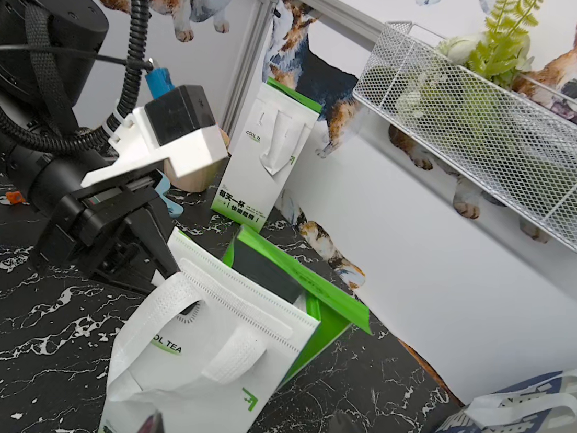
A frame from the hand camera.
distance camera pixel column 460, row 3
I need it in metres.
0.618 m from the camera.
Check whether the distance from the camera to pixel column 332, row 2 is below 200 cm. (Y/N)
Y.
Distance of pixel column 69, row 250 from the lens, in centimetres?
Pixel column 69, row 250 sits about 20.4 cm away.
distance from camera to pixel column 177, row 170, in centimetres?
Approximately 20.5 cm.
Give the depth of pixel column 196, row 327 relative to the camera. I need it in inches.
9.4 in, roughly.
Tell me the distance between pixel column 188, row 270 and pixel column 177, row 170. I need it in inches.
My estimate is 2.6 in.
